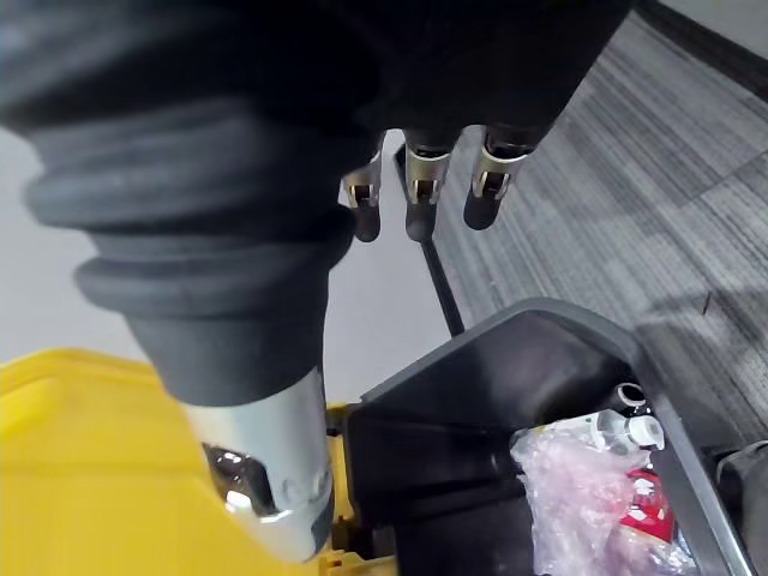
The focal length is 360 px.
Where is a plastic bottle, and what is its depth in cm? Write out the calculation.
Pixel: (604, 429)
Edges: (602, 449), (608, 410)
Span in pixels = √((608 − 602)² + (449 − 410)²) = 39 px
Physical span ≈ 4.4 cm
Distance from the camera = focal length × physical span / span in pixels = 360 × 4.4 / 39 = 40.6 cm
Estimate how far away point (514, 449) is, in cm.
48.4
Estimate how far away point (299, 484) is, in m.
0.076
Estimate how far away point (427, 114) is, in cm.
7.2
